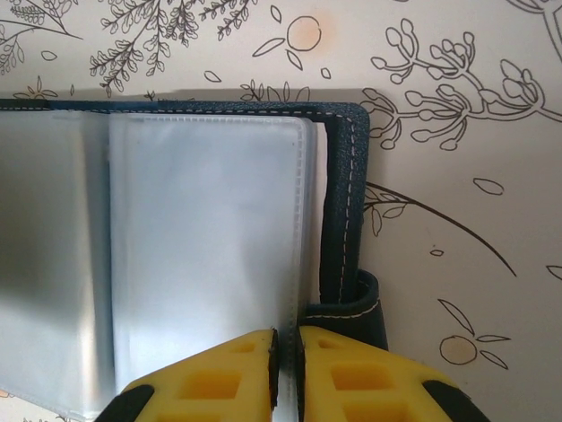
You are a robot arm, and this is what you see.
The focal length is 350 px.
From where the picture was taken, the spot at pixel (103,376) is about 4 in away.
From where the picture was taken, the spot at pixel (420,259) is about 3 in away.
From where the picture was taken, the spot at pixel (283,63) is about 4 in away.
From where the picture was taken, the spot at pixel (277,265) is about 3 in away.
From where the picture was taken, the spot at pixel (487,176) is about 3 in away.
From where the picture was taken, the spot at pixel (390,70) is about 3 in away.
